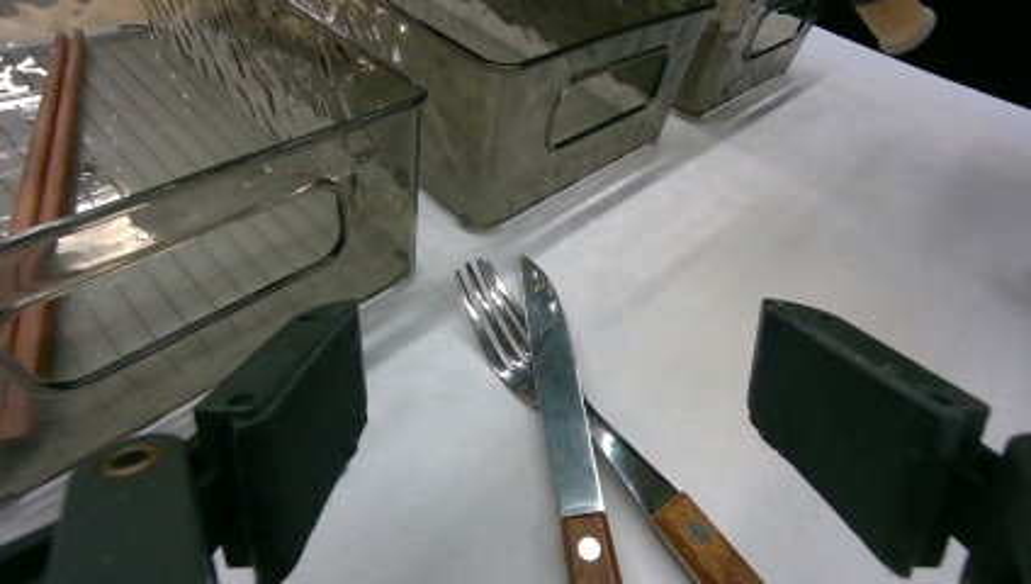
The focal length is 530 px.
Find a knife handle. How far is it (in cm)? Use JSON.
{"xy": [584, 543], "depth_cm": 14.1}
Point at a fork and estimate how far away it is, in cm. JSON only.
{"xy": [711, 558], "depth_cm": 14.1}
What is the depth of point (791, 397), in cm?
8.4
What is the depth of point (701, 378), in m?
0.20
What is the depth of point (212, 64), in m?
0.26
